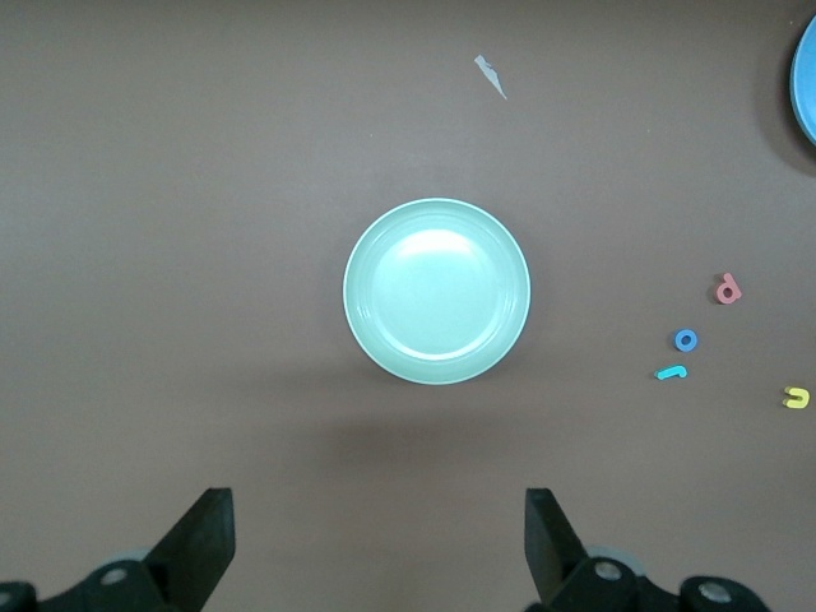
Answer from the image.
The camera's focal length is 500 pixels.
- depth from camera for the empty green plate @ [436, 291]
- 0.543m
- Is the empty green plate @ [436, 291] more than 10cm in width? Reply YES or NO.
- YES
